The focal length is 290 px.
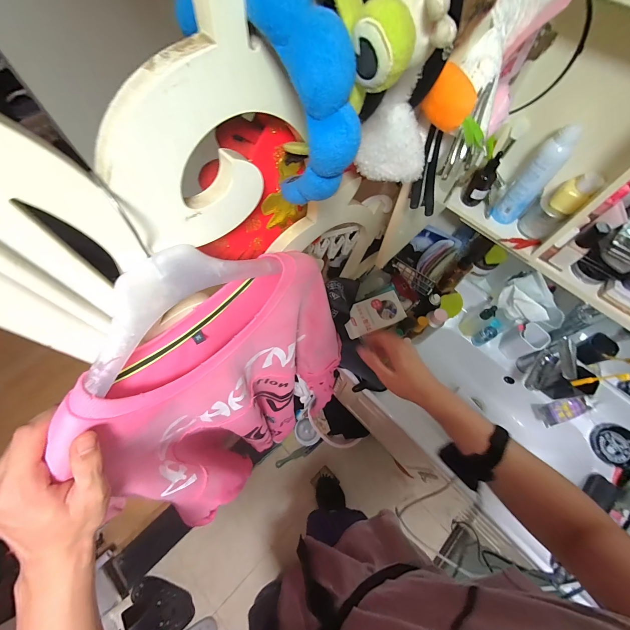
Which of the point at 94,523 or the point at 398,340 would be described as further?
the point at 398,340

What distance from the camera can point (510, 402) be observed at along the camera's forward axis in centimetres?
92.0

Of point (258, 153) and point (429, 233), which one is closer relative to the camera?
point (258, 153)

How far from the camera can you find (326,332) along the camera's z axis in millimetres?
576

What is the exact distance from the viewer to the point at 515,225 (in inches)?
25.28

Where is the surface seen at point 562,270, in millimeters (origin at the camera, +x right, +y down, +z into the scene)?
(520, -94, 610)

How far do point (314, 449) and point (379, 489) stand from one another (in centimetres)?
36.0

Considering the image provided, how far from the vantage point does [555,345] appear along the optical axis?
0.754 meters

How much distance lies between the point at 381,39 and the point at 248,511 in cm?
167.6

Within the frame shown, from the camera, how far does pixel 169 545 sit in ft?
4.171

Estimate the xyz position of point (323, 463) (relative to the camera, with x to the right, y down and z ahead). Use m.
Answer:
(0.044, 0.749, 1.467)

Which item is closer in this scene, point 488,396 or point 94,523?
point 94,523

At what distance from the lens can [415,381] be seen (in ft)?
1.473

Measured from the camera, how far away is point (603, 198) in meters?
0.474

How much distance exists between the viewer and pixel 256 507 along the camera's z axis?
140.2 centimetres

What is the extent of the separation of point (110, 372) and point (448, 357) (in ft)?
3.158

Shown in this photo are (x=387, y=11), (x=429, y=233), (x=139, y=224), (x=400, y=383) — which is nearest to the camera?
(x=387, y=11)

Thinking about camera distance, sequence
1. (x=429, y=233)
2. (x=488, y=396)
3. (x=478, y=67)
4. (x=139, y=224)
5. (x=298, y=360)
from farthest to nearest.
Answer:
(x=488, y=396)
(x=429, y=233)
(x=298, y=360)
(x=478, y=67)
(x=139, y=224)

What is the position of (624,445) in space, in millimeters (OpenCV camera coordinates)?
(836, 354, 786)

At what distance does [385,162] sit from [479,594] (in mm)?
429

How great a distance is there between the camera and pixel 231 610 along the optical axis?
120.4 cm

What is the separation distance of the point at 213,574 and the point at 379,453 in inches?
35.01

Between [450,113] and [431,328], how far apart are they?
0.583 metres
